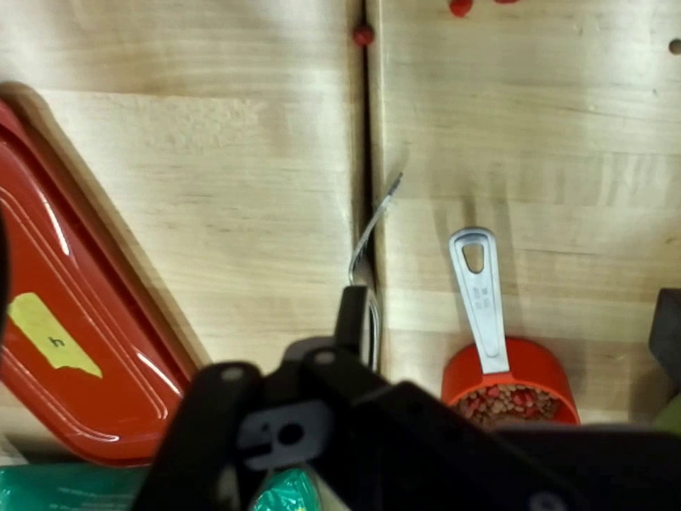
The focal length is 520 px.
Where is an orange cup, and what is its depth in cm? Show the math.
Location: (535, 370)
Edges: (445, 366), (569, 385)
Apparent size = sqrt((569 - 445)^2 + (385 - 366)^2) = 125 px
Real size: about 6.5 cm
Distance from the camera = focal length * real size / apparent size = 520 * 6.5 / 125 = 27.0 cm
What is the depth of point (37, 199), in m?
0.242
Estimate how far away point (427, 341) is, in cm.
28.6
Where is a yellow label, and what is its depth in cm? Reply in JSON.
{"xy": [31, 314], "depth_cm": 27.7}
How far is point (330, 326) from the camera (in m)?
0.285
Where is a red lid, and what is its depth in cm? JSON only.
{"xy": [97, 367], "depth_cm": 29.3}
